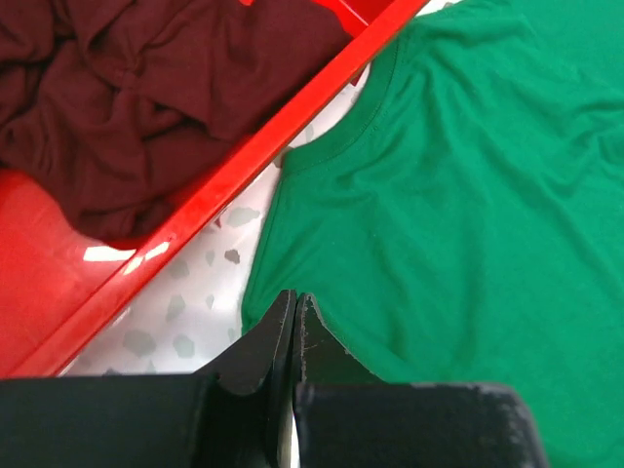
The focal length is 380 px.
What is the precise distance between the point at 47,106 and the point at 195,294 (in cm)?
13.4

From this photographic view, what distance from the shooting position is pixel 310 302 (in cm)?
12.9

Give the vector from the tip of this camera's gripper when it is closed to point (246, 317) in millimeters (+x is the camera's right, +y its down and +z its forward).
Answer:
(-38, 27, 94)

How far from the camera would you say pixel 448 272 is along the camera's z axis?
27.5 cm

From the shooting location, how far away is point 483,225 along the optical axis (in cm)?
28.7

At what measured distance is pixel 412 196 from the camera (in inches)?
11.04

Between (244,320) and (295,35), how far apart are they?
7.32 inches

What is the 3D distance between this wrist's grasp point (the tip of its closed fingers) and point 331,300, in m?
0.110

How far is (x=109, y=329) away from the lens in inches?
8.89

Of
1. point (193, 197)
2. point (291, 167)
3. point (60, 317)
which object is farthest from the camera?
point (291, 167)

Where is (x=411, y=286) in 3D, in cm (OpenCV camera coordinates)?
(6.6, 3.4, 26.8)

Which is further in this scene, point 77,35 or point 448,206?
point 448,206

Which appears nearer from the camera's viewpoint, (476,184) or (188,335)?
(188,335)

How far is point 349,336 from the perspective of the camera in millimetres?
253

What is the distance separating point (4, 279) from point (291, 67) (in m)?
0.214

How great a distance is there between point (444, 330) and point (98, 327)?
21.3 cm

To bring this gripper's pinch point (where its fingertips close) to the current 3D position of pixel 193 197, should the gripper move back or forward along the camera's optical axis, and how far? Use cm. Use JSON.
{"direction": "forward", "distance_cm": 2.5}

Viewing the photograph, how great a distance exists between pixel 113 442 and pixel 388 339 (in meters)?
0.242

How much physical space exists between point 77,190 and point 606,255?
1.265 ft

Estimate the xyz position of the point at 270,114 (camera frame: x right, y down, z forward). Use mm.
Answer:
(-32, -82, 253)

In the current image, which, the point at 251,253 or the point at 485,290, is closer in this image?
the point at 251,253

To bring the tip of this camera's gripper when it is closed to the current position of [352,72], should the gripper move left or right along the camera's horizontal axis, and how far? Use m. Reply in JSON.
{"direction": "right", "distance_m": 0.026}

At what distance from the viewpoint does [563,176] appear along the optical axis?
31.1cm

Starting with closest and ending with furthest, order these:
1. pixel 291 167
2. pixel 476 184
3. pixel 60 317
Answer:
1. pixel 60 317
2. pixel 291 167
3. pixel 476 184

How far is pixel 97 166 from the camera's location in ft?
0.688

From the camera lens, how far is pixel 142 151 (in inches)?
8.38

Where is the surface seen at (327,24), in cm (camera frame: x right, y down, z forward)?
(0.6, -14.0, 24.9)
